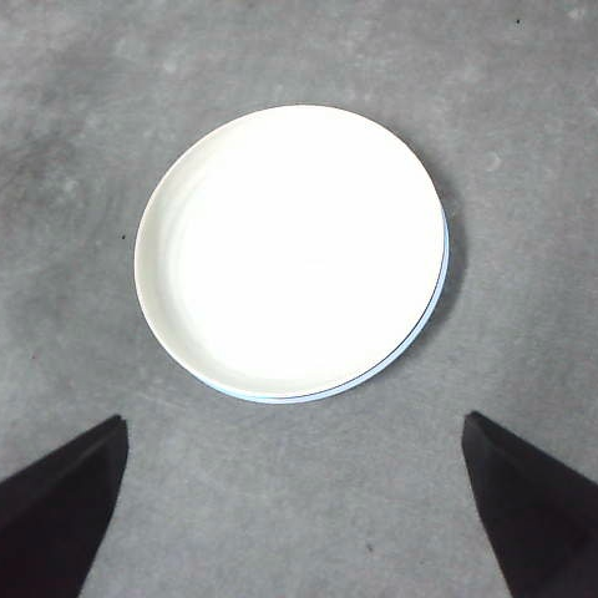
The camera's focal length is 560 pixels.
Suppose a fan blew on the blue plate located at (441, 268) from the side that faces the centre of the picture. Which way would it get pushed, left or right? -> Right
Taking x to grow rightward, would the offset dx = x_centre - x_object for the blue plate located at (441, 268) be positive or negative? -> Negative
